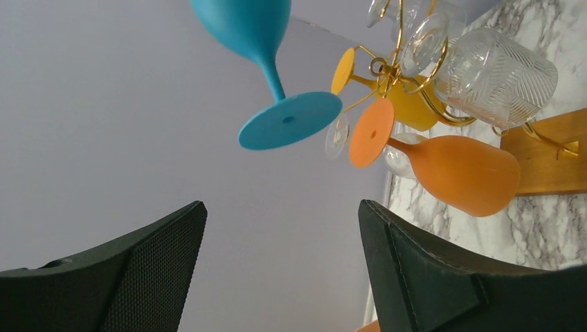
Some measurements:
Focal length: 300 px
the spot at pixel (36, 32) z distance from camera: 66.1 cm
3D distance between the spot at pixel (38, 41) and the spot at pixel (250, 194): 58.2 cm
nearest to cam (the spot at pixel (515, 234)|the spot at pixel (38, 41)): The spot at pixel (515, 234)
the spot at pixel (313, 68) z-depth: 89.0 cm
